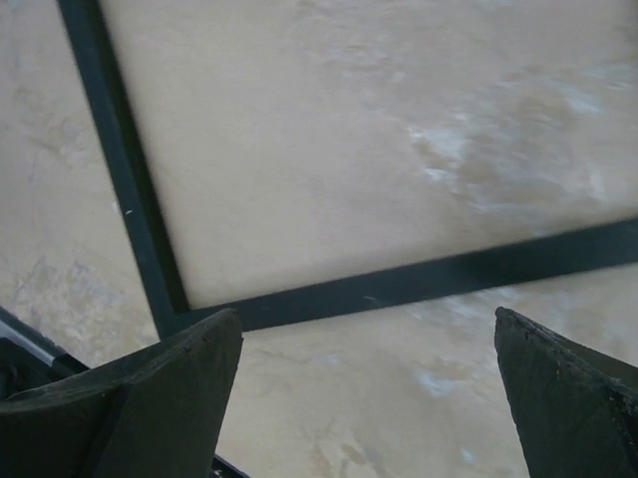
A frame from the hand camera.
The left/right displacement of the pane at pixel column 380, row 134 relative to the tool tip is 0.7 centimeters right.
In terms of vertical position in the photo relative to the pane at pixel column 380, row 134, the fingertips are further down.
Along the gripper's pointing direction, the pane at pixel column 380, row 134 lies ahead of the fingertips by 12.7 centimeters.
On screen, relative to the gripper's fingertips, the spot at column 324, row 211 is higher.
